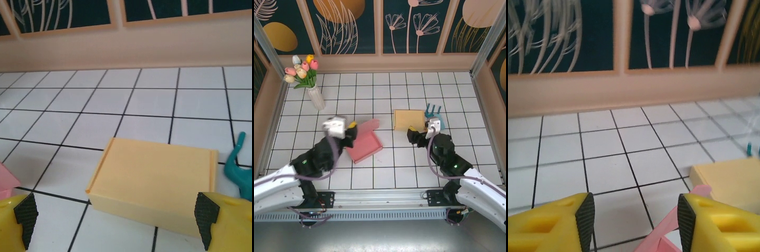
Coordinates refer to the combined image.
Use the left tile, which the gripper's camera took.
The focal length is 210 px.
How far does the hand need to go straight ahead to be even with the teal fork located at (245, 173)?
6.1 inches
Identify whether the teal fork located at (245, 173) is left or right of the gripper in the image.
right
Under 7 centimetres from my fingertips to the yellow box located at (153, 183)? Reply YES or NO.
NO
